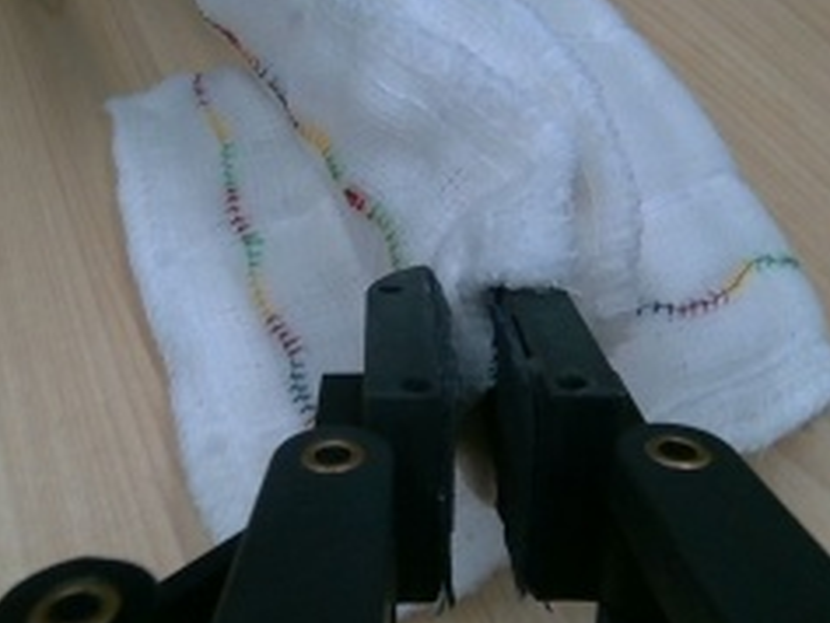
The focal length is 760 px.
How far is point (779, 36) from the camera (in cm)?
23.3
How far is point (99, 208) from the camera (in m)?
0.19
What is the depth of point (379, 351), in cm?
7.9
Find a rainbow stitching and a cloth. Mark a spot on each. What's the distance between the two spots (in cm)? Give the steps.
Rainbow stitching: pixel (299, 379), depth: about 16.2 cm
Cloth: pixel (446, 127), depth: about 12.1 cm
Offset across the image: about 5.4 cm
Depth offset = 16.2 - 12.1 = 4.1 cm
Total distance = sqrt(offset across the image^2 + depth offset^2) = sqrt(5.4^2 + 4.1^2) = 6.8 cm
